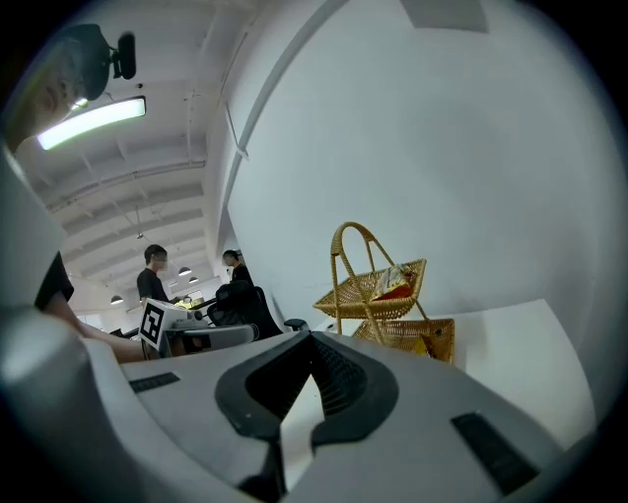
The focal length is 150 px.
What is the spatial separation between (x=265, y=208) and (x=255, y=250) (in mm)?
501

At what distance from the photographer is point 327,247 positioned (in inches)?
27.60

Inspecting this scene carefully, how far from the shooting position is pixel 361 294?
20.5 cm

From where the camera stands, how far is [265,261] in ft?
4.196

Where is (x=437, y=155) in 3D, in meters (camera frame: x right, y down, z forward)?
(0.336, -0.266, 0.300)

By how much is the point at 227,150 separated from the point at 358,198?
1.509 metres

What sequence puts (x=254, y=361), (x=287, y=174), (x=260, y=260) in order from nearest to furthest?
(x=254, y=361)
(x=287, y=174)
(x=260, y=260)

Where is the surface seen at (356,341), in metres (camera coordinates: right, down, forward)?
(0.026, 0.056, 0.082)

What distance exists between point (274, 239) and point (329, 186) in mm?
599

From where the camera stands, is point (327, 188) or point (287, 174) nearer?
point (327, 188)

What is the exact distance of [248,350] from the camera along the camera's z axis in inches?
2.74

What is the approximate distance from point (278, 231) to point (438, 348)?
971 millimetres

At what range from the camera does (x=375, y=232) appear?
1.675 ft

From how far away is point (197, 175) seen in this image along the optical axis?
8.020ft

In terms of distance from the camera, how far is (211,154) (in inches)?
67.79

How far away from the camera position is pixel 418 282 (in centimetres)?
18.4

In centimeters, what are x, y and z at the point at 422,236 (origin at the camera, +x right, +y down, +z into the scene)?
(32.9, -4.8, 39.5)

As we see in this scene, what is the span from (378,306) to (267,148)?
104.9cm

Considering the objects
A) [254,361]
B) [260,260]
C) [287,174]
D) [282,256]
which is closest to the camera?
[254,361]

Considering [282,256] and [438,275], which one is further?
[282,256]

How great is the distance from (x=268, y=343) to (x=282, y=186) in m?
0.876

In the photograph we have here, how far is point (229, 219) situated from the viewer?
216.5 centimetres
